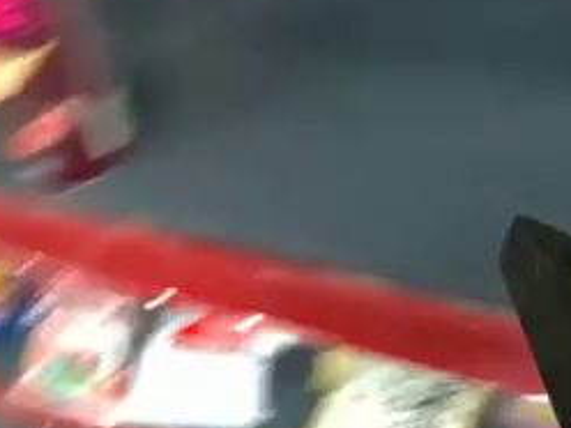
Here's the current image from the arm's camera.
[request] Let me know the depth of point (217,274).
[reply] Close to 37.9 centimeters.
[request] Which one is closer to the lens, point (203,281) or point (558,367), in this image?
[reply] Point (558,367) is nearer the lens.
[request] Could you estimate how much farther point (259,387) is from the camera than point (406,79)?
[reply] By about 33.6 centimeters.
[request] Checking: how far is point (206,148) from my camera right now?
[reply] 40.8 centimeters.
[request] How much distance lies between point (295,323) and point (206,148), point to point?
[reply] I'd say 10.4 centimeters.
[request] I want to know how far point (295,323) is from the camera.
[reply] Its depth is about 38.2 centimeters.
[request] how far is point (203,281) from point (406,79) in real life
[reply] Close to 15.7 centimeters.
